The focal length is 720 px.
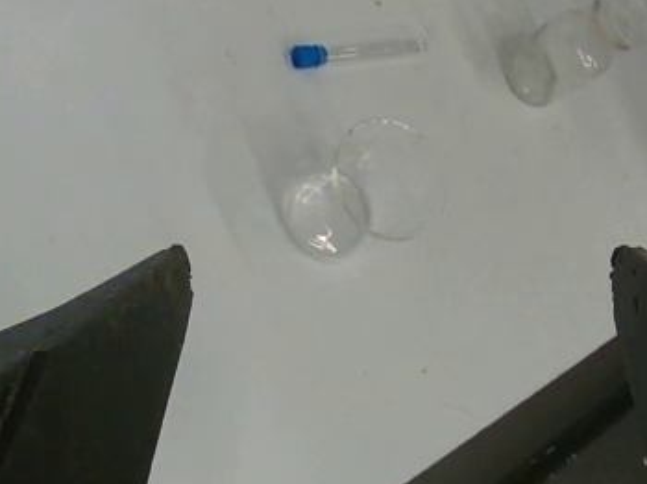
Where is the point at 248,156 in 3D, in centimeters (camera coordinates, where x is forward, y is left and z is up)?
(37.5, 3.8, 4.4)

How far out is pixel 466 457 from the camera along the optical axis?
394 millimetres

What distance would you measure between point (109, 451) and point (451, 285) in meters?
0.31

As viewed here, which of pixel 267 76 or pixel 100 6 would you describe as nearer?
pixel 100 6

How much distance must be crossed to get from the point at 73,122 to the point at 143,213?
52mm

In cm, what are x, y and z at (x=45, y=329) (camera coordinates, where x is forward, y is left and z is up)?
(10.5, 3.8, -1.2)

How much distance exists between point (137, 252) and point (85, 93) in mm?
79

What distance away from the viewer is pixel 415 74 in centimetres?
42.7

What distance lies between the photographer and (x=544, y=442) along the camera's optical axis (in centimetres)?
41.6

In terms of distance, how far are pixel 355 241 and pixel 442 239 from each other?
0.184 feet

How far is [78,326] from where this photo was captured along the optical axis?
107 millimetres

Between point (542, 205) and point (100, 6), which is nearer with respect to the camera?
point (100, 6)

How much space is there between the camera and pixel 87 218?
0.34m

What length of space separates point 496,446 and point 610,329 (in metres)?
0.12

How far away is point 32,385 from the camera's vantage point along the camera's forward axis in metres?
0.09

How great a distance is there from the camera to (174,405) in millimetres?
338

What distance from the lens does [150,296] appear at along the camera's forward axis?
0.13 metres

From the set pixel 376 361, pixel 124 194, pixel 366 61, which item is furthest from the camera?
pixel 366 61

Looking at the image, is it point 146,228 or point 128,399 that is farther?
point 146,228

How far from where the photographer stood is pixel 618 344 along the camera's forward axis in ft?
1.48

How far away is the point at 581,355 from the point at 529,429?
0.195 ft

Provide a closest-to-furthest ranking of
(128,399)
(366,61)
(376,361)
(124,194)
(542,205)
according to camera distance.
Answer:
(128,399) < (124,194) < (376,361) < (366,61) < (542,205)

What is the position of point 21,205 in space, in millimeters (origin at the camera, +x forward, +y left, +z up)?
(328, 130, 16)
